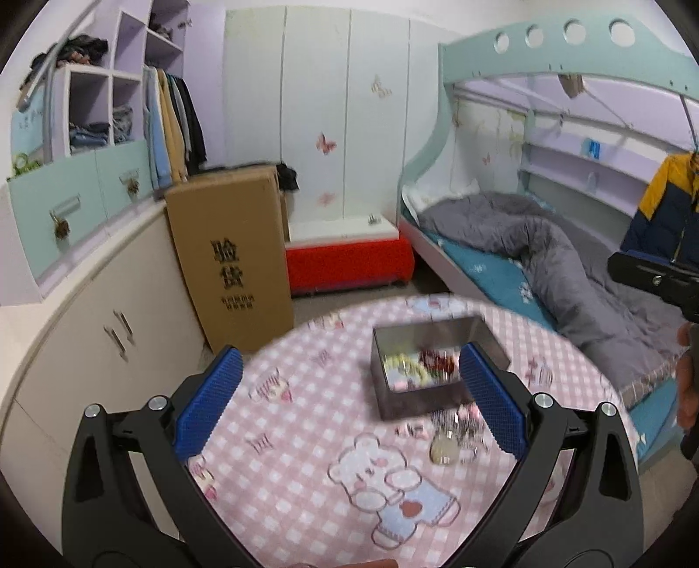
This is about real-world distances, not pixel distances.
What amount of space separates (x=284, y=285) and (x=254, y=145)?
2.955ft

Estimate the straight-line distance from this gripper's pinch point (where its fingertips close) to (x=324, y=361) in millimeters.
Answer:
227

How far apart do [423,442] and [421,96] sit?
183.5cm

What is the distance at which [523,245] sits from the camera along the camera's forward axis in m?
1.100

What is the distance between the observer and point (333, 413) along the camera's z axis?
27.0 centimetres

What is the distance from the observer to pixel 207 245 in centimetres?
93.7

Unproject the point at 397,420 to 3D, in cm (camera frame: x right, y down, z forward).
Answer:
(5.0, 16.5, 26.0)

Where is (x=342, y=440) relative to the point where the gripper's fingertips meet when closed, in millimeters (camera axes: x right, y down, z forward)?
(-10, 142, 110)

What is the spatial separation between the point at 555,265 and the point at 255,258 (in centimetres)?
116.5

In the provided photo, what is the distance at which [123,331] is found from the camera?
1.737ft

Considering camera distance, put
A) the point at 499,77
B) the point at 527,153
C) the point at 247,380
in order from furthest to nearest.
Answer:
the point at 527,153
the point at 499,77
the point at 247,380

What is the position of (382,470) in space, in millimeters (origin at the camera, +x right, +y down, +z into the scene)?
(29, 196, 209)

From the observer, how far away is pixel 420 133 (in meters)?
1.587

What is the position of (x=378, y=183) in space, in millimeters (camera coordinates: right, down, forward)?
(176, -564, 1710)

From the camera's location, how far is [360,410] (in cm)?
27.4

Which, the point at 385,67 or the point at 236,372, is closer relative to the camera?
the point at 236,372

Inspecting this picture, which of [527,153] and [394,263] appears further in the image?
[527,153]

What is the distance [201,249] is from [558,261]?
1376mm

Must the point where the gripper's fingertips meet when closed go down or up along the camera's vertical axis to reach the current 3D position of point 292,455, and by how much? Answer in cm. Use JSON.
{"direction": "down", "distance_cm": 15.3}

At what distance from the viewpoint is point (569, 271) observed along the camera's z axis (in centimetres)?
73.2

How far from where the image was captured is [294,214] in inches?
66.30

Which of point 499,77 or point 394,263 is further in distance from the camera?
point 394,263

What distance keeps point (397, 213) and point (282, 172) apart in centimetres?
86.1

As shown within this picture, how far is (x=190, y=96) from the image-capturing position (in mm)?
1016

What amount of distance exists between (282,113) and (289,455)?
5.320 feet

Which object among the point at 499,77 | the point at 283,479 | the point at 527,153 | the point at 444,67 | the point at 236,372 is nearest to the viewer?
the point at 236,372

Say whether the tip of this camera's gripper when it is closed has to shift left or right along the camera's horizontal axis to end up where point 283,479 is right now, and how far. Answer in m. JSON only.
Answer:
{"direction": "left", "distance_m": 0.066}
